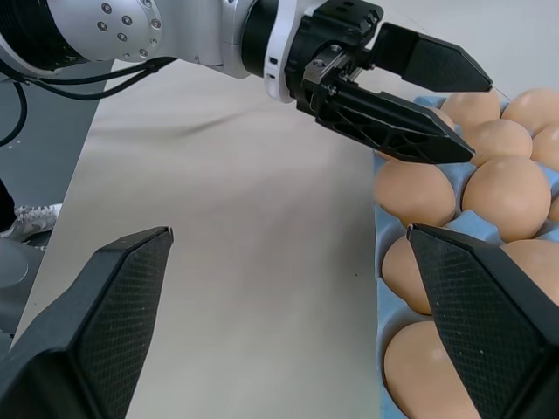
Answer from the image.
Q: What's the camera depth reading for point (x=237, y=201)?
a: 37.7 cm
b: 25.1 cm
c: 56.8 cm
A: b
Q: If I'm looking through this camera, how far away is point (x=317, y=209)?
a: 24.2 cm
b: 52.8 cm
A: a
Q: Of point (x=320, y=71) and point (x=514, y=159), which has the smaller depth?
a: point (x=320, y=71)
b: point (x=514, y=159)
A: a
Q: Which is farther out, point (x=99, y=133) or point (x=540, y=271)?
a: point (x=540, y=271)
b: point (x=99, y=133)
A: b
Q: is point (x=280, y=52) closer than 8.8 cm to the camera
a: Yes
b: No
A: b
